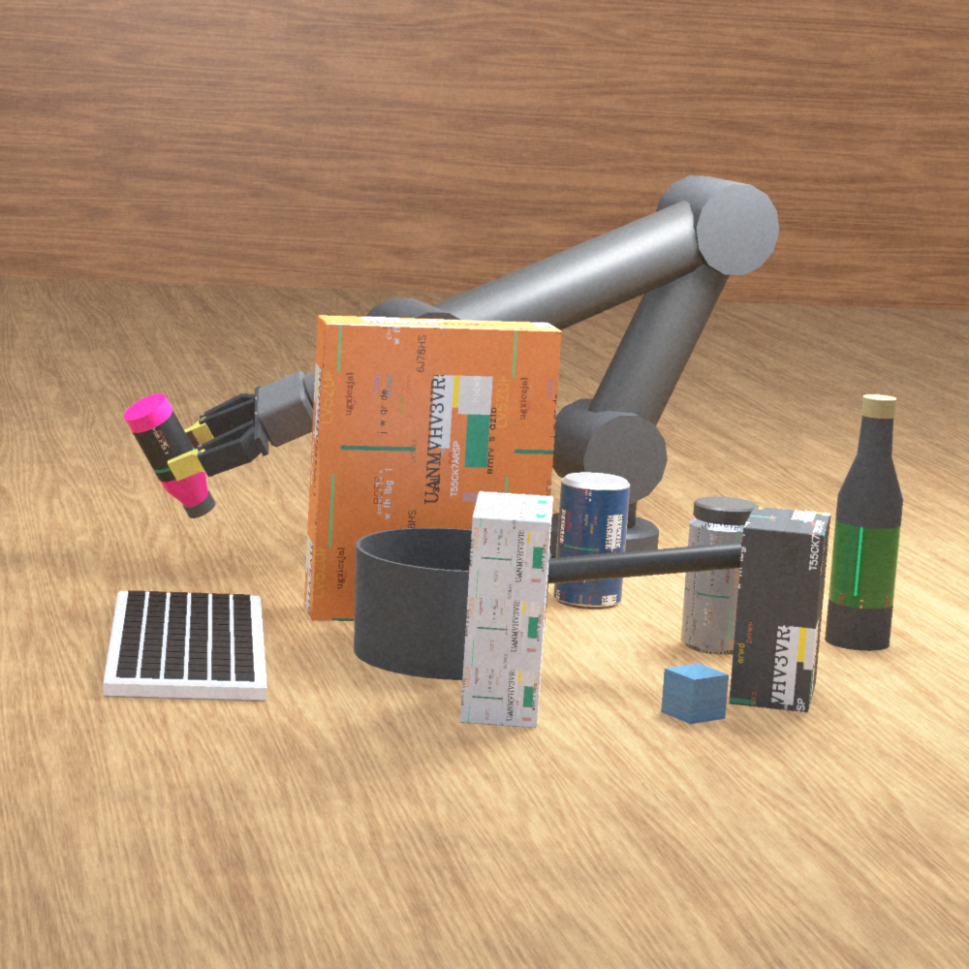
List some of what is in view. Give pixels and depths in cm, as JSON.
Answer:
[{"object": "cube", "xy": [695, 693], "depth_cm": 199.8}]

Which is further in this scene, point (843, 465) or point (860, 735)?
point (843, 465)

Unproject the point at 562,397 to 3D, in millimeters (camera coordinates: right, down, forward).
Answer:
(115, -127, 3630)

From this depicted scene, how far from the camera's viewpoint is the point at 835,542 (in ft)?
7.46

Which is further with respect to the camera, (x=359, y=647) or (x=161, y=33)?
(x=161, y=33)

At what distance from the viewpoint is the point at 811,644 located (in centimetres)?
204.4

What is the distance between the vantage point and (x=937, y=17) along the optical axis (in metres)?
4.95

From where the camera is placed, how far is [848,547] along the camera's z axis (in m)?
2.26

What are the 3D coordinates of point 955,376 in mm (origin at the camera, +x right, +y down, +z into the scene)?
(784, -180, 4111)

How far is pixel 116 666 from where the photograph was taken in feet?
6.61

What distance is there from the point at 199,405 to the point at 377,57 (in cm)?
153.8

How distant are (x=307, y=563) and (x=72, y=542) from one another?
33.9cm

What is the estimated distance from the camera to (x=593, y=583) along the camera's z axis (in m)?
2.35

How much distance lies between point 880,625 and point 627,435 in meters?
0.38

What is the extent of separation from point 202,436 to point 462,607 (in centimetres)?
46.5

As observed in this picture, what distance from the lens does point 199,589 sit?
2.35 meters

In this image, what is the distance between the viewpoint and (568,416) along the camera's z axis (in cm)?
258.4
